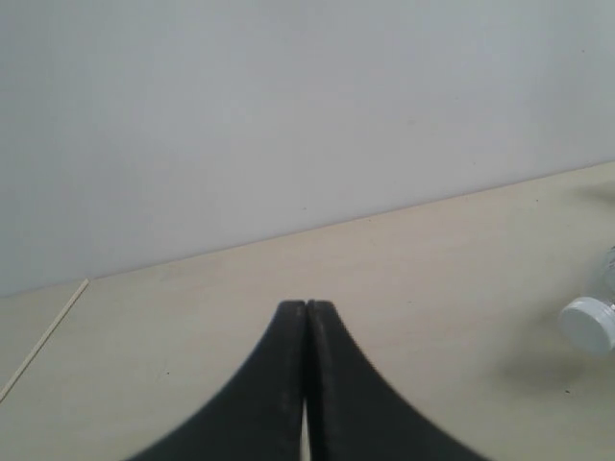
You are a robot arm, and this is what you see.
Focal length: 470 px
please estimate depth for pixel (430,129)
63.7 cm.
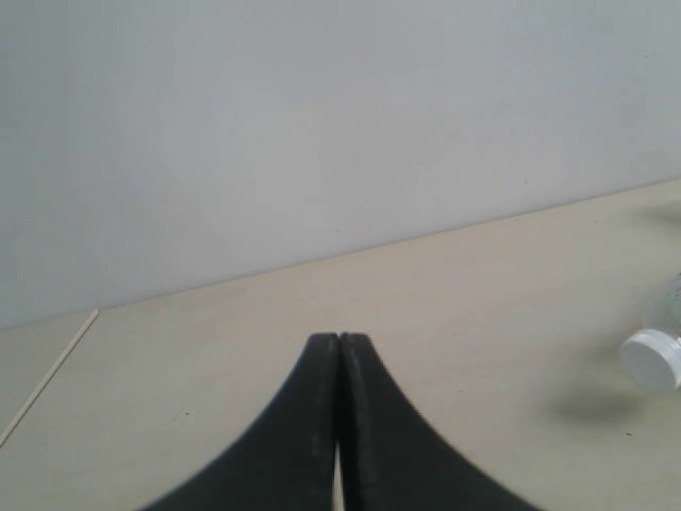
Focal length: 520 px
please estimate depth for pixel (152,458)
43.1 cm.
